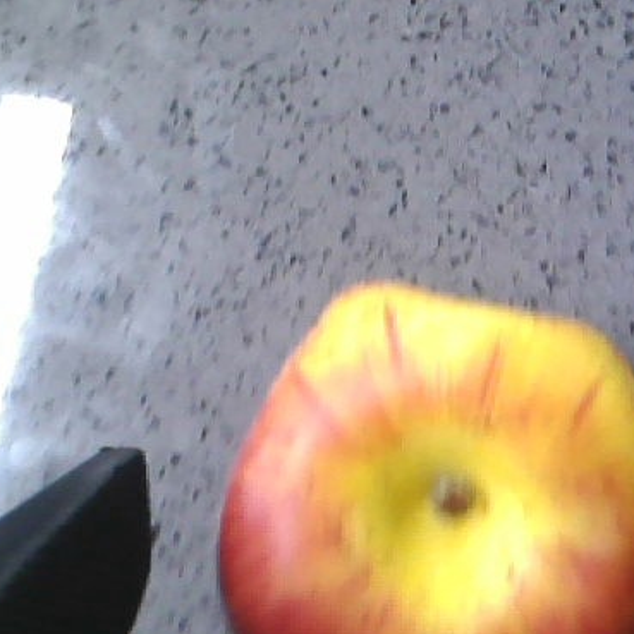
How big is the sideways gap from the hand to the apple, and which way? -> Right: 0.1 centimetres.
